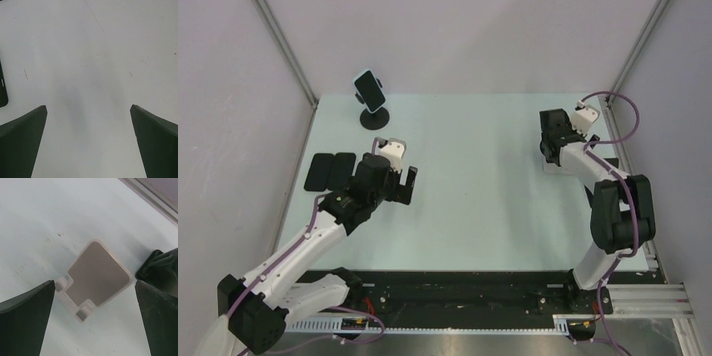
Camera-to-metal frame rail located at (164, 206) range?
About 0.307 m
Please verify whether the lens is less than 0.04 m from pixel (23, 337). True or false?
False
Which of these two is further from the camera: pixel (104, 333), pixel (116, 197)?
Pixel (116, 197)
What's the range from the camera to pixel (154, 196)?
About 0.315 m
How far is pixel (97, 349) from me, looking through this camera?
About 0.250 m
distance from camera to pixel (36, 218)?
About 0.299 m
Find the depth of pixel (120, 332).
About 0.254 m
